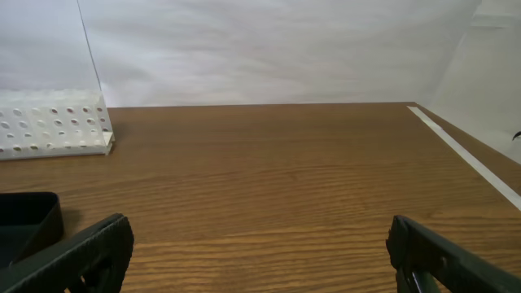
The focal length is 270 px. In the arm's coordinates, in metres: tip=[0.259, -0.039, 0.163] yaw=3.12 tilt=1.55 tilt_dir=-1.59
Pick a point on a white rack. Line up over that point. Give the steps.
White rack: pixel (54, 121)
Where the gripper would land: below the image
Offset right in the image ≈ -0.304 m
Offset up in the image ≈ 0.285 m
Image right, in the arm's axes = (cos(yaw), sin(yaw)) = (cos(3.12), sin(3.12)) = (-1.000, 0.022)
Image up, in the arm's axes = (-sin(yaw), cos(yaw)) = (-0.022, -1.000)
Move = offset right * image right + offset up * image up = -0.304 * (-1.000, 0.022) + 0.285 * (-0.022, -1.000) = (0.298, -0.292) m
Goal = tip + move = (0.259, -0.039) + (0.298, -0.292) = (0.557, -0.331) m
Distance to move = sqrt(0.298^2 + (-0.292)^2) = 0.417 m
Lined up before the move (within 0.02 m)? 0.417 >= 0.02, so no
